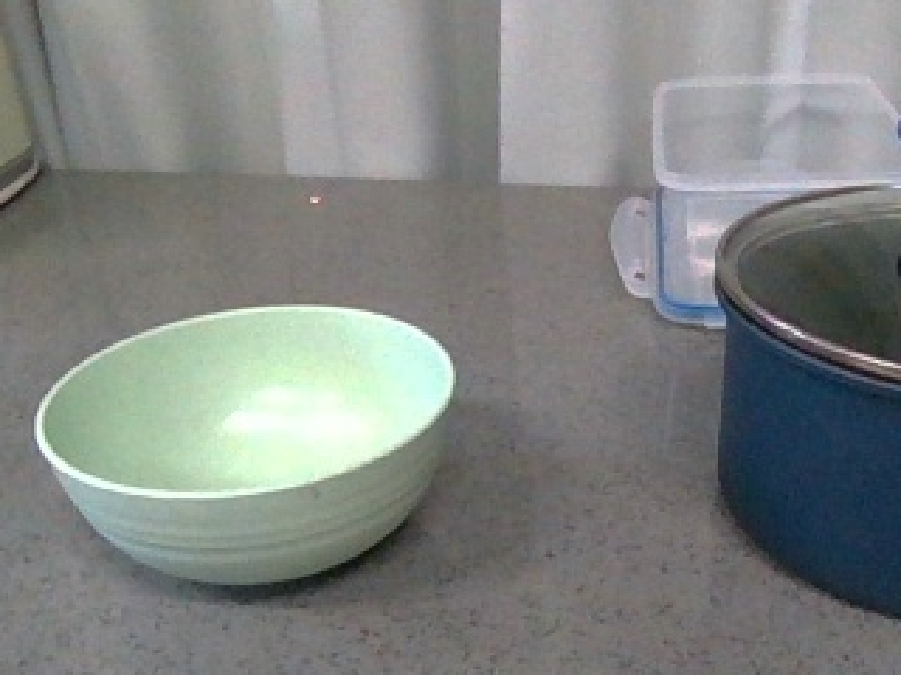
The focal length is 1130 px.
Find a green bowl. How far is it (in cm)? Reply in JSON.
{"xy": [243, 448], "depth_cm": 41.8}
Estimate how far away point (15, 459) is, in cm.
43.9
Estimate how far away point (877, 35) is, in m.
0.669
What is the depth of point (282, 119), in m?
0.746
